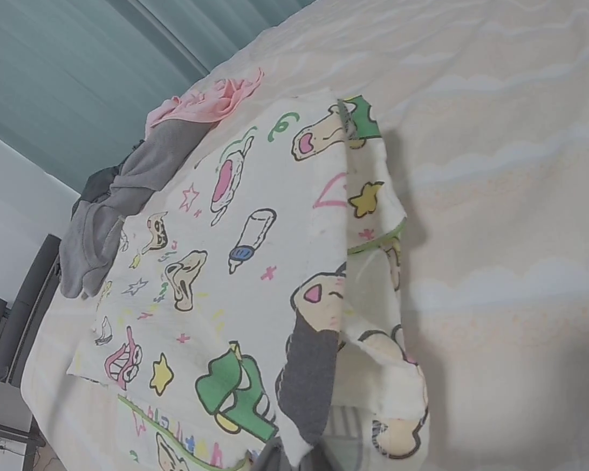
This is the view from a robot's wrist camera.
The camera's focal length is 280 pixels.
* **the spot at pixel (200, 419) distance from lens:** 4.1 inches
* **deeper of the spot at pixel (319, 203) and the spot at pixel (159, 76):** The spot at pixel (159, 76)
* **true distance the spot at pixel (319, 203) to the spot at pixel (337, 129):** 1.6 inches
